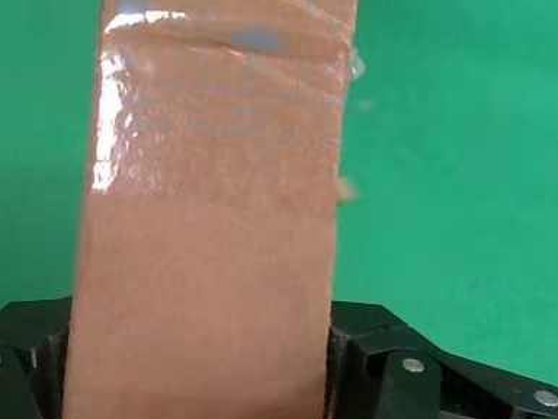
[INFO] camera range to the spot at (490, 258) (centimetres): 49
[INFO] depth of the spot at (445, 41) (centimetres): 52
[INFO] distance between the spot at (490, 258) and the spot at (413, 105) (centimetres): 12
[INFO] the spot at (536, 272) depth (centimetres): 49
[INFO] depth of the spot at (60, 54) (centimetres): 44
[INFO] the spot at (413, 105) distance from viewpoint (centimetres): 51
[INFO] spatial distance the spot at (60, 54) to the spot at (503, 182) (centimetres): 33
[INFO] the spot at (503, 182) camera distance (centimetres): 50
